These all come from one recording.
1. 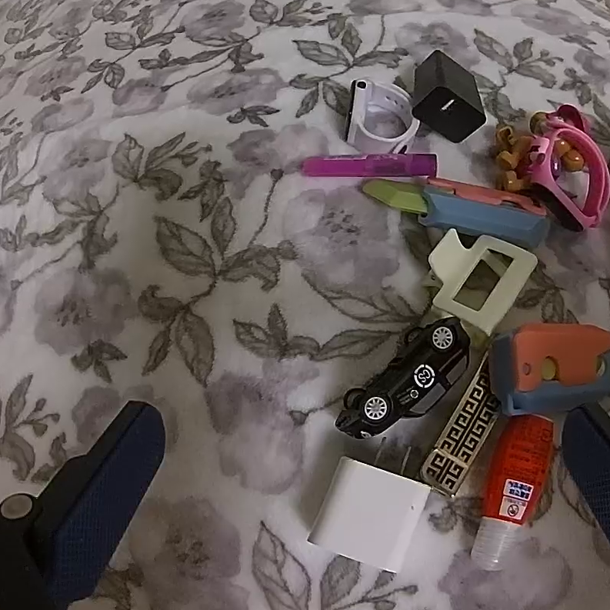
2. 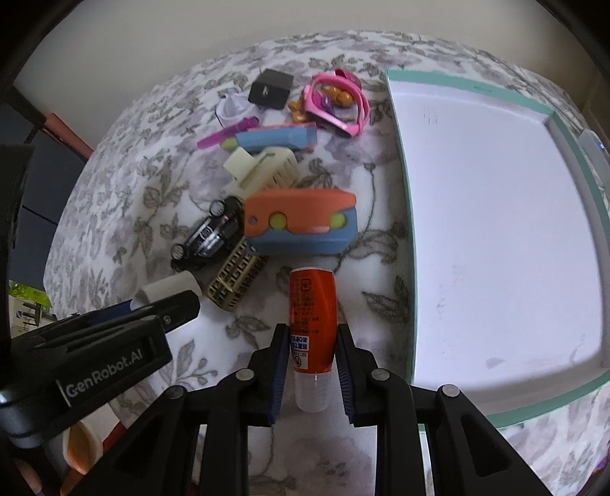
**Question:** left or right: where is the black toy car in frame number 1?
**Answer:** right

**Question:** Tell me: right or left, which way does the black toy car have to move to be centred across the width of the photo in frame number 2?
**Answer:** right

